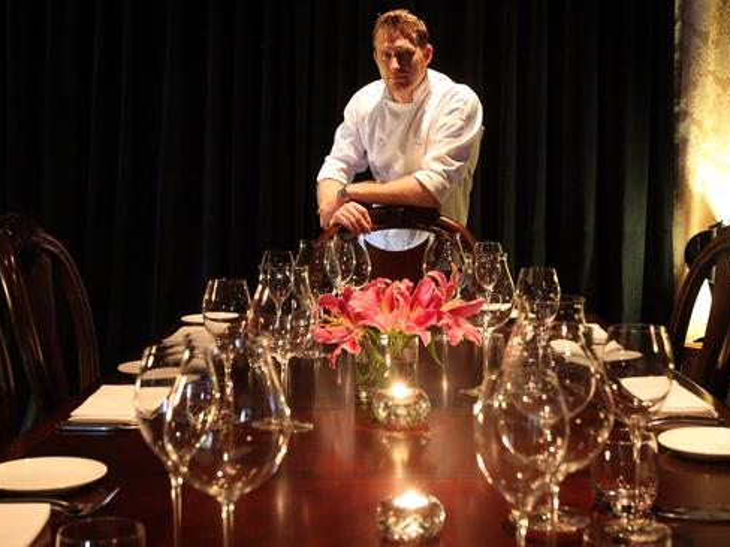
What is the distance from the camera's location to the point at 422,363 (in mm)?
2011

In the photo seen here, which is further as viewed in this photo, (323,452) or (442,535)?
(323,452)

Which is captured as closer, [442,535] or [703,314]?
[442,535]

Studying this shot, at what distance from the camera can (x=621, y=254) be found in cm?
401

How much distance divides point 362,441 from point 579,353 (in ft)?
1.15

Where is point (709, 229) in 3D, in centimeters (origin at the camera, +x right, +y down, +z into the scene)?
(120, -15, 361)

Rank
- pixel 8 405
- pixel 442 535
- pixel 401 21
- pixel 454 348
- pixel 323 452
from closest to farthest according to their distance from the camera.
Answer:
pixel 442 535 < pixel 323 452 < pixel 8 405 < pixel 454 348 < pixel 401 21

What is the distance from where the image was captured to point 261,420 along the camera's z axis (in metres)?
0.89

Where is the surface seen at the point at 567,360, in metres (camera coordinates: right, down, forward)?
(0.22, 0.09, 1.13)

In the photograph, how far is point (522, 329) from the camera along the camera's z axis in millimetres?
1131

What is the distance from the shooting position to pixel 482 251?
6.94 feet

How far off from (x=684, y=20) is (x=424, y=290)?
9.63 ft

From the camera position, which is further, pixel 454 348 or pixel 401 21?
pixel 401 21

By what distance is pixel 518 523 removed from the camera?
871 millimetres

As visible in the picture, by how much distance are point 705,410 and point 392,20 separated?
2291 mm

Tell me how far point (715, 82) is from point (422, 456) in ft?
10.0

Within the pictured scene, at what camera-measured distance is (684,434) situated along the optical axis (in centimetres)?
135

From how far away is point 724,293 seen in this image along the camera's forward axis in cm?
209

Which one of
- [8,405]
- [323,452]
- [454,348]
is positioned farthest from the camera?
[454,348]

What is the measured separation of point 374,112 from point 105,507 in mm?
2790

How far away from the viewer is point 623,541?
975mm

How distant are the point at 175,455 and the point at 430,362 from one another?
1183 mm

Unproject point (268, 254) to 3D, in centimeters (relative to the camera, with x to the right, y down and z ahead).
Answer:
(-20, -4, 221)
